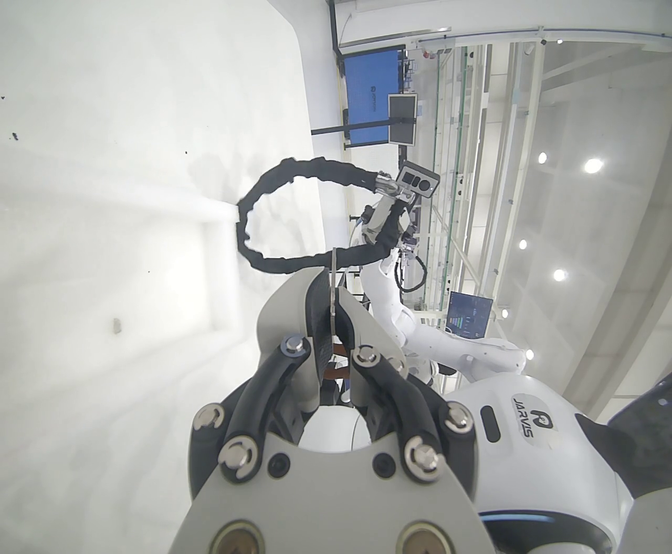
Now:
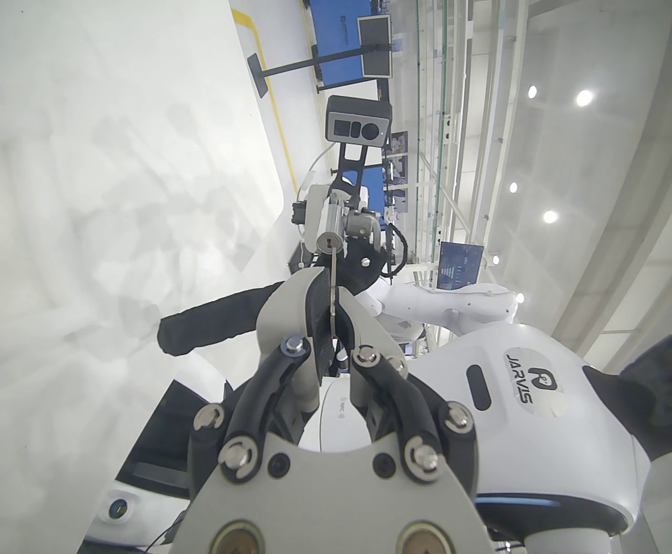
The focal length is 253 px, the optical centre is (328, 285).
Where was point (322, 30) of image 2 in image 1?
[353, 97]
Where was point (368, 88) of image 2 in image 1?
[390, 150]
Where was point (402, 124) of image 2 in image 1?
hidden
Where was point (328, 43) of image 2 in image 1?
[358, 109]
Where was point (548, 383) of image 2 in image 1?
[546, 423]
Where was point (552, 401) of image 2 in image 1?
[548, 436]
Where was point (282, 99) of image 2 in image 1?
[317, 152]
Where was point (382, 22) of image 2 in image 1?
[410, 100]
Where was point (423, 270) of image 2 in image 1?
[431, 318]
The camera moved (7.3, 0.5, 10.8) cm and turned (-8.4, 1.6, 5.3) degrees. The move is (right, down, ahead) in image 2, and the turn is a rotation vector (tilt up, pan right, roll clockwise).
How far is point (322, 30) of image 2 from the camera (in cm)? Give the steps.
Match in image 1: (353, 97)
Lens distortion: too large to triangulate
Estimated depth ≈ 303.6 cm
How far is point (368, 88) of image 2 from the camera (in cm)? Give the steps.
Match in image 1: (390, 150)
Lens distortion: too large to triangulate
Estimated depth ≈ 329.7 cm
